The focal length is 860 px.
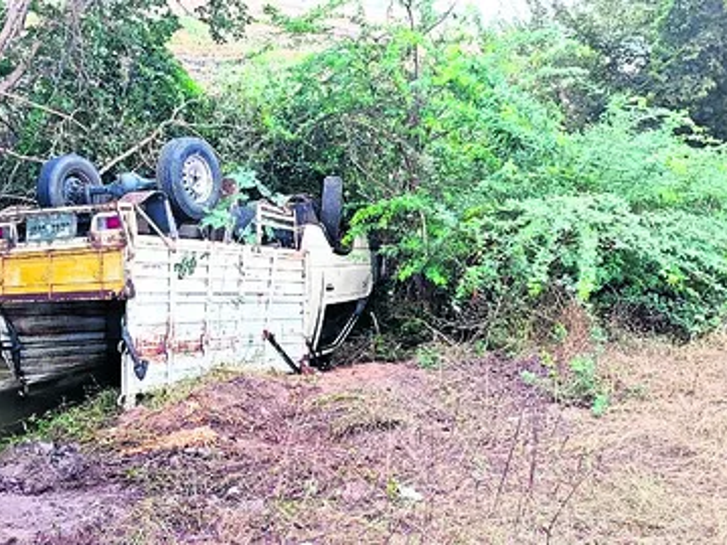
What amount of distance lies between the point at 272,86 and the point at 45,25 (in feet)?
11.1

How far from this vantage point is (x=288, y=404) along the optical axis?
24.4ft

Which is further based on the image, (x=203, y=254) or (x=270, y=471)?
(x=203, y=254)

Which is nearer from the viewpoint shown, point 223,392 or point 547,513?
point 547,513

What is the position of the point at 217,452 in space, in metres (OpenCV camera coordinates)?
(-1.01, 1.25, 5.88)

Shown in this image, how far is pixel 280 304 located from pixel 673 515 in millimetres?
5841

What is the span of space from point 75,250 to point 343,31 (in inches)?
218

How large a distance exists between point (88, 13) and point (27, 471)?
716 cm

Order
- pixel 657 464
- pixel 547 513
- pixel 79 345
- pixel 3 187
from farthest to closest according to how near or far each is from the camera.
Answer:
pixel 3 187 → pixel 79 345 → pixel 657 464 → pixel 547 513

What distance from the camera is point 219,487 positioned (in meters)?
5.25

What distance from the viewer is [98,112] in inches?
445

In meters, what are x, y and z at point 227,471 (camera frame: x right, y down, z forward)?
(-0.88, 1.29, 5.53)

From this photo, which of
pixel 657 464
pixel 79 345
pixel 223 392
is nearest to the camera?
pixel 657 464

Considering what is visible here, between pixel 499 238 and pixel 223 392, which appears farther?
pixel 499 238

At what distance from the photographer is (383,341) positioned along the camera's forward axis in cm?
1137

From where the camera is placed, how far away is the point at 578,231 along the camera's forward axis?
366 inches

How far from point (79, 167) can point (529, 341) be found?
5.18m

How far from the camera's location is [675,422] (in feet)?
21.8

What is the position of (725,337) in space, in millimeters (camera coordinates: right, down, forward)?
(3683, 666, 9414)

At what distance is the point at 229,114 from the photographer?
12.6 meters

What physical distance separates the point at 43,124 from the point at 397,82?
4.81 meters

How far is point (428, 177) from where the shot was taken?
11.2 m

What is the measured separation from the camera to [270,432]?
6.54m
